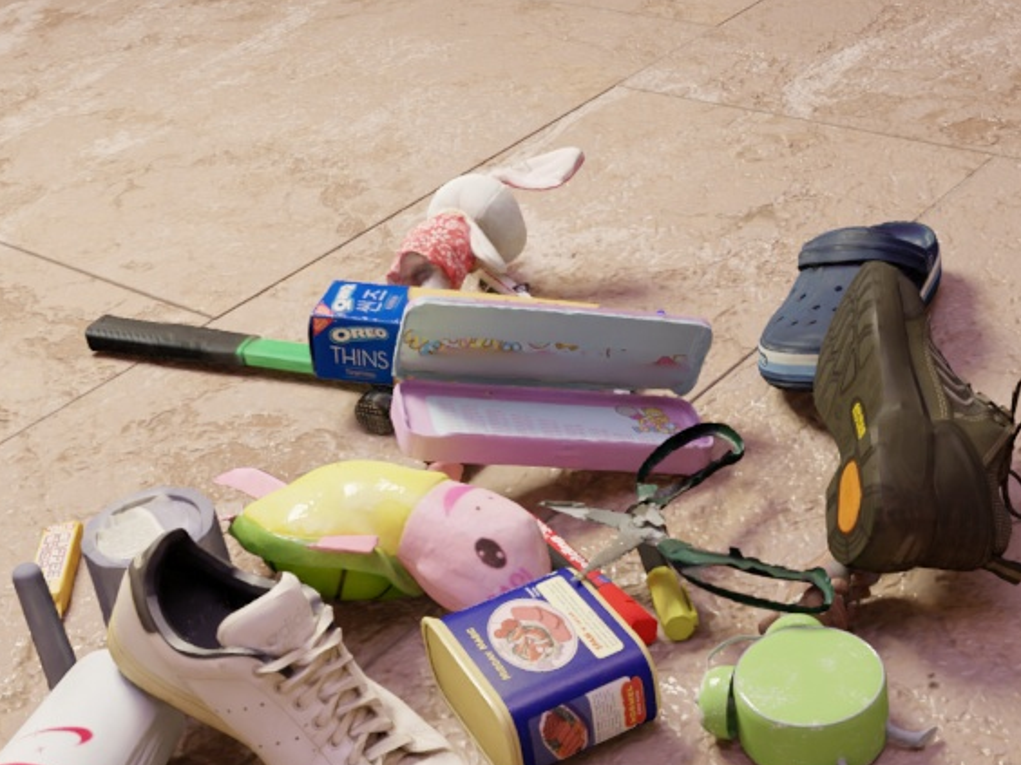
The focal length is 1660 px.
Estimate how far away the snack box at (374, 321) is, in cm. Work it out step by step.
Edges: (331, 282), (595, 306)
Real size parallel to the image plane ≈ 19.1 cm
Size in the image = √((595 − 331)² + (306 − 282)²) = 265 px
Depth = focal length × real size / size in the image = 1660 × 19.1 / 265 = 119.6 cm
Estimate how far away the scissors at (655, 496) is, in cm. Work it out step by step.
Edges: (693, 424), (813, 614)
Real size parallel to the image plane ≈ 13.5 cm
Size in the image = √((813 − 693)² + (614 − 424)²) = 225 px
Depth = focal length × real size / size in the image = 1660 × 13.5 / 225 = 99.6 cm
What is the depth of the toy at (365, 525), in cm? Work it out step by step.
Edges: (228, 530), (554, 559)
Real size parallel to the image plane ≈ 20.2 cm
Size in the image = √((554 − 228)² + (559 − 530)²) = 327 px
Depth = focal length × real size / size in the image = 1660 × 20.2 / 327 = 102.5 cm
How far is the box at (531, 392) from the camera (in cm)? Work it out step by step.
Edges: (390, 394), (698, 414)
Real size parallel to the image plane ≈ 20.2 cm
Size in the image = √((698 − 390)² + (414 − 394)²) = 309 px
Depth = focal length × real size / size in the image = 1660 × 20.2 / 309 = 108.5 cm
